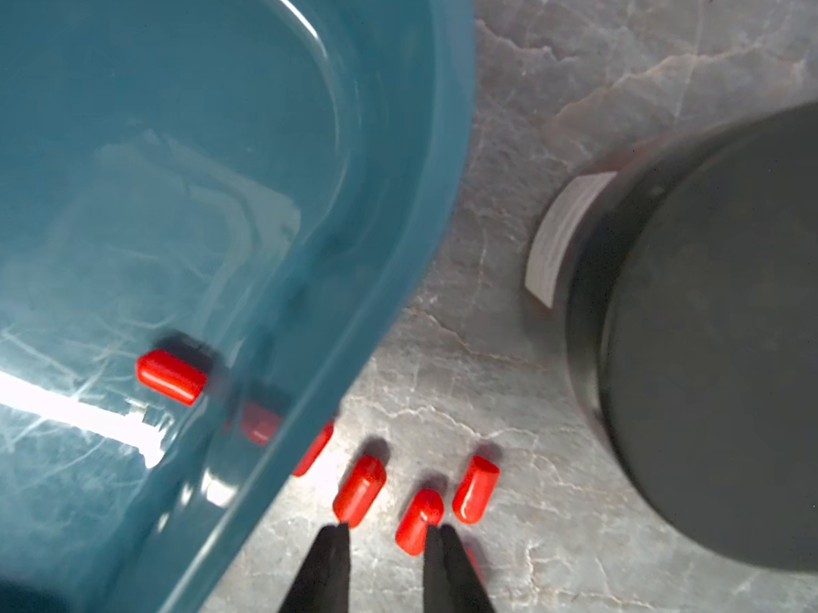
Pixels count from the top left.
**What's the fingertip-to-target distance if the target is the black round canister?
A: 4.6 cm B: 8.2 cm**
B

